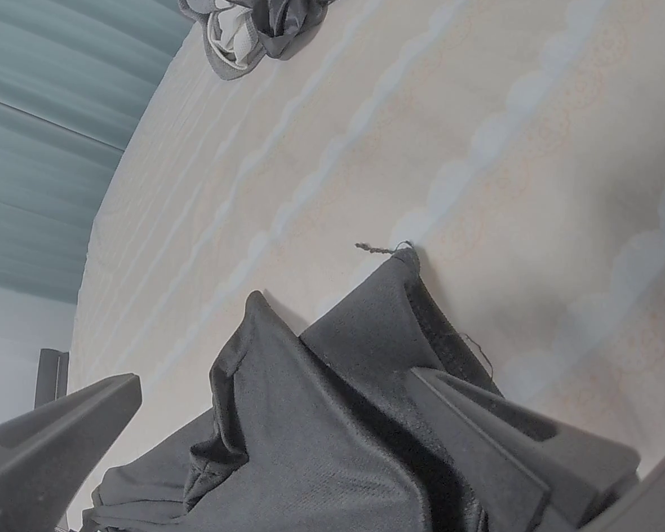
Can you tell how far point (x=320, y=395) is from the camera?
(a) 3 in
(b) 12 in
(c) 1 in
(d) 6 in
(d)
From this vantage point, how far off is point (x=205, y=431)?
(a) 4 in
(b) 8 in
(b)
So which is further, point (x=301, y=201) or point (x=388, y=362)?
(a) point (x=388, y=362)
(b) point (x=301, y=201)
(b)
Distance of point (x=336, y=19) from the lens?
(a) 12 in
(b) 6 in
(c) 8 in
(c)
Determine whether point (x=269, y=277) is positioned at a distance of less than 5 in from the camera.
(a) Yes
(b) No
(b)
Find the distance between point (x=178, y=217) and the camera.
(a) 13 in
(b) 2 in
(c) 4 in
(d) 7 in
(a)
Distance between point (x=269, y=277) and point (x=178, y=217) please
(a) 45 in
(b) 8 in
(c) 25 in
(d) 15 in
(b)
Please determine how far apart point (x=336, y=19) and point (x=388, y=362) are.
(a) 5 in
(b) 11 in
(b)
